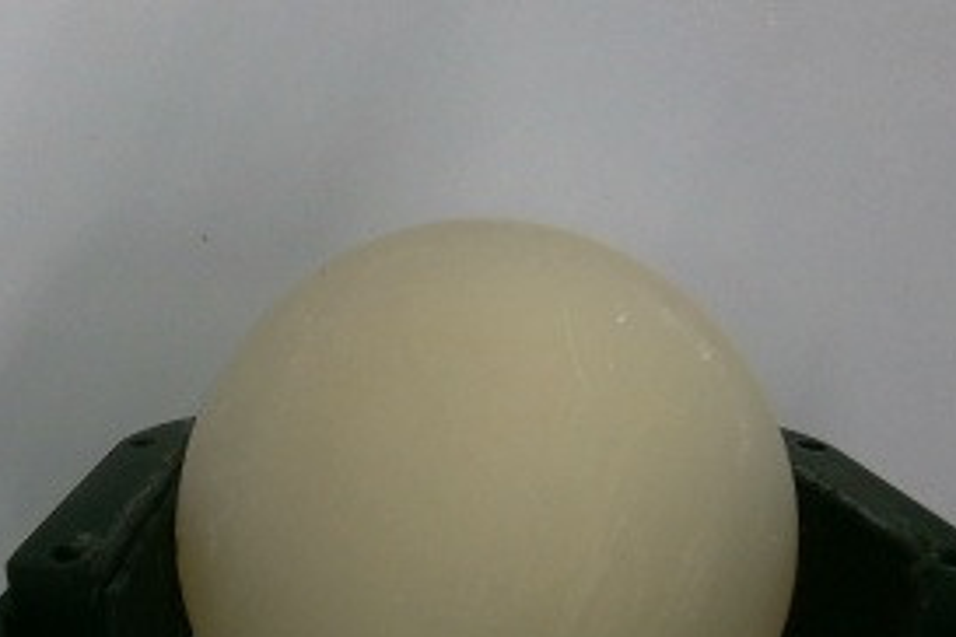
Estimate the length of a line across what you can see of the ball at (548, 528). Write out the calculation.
Actual size ≈ 6.2 cm
Endpoints: (180, 528), (796, 528)
Apparent size = 796 − 180 = 616 px
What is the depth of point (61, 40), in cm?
12.4
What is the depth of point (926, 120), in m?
0.12
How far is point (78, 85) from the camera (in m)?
0.12
